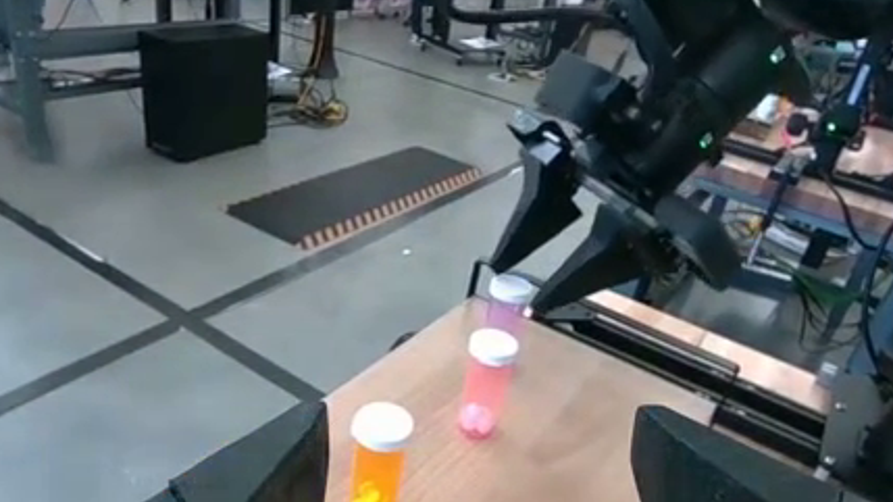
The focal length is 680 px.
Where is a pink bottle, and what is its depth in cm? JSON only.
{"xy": [492, 346], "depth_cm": 37.6}
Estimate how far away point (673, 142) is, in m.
0.386
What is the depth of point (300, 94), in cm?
417.0
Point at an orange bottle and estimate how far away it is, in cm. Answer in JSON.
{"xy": [379, 425], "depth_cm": 30.5}
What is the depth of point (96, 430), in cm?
168.8
